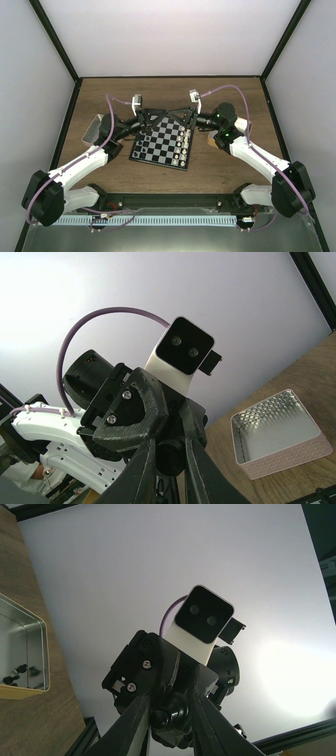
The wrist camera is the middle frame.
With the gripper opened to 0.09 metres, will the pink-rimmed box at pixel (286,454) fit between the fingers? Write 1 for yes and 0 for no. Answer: 0
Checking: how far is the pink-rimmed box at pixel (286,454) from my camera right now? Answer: Around 38.8 centimetres.
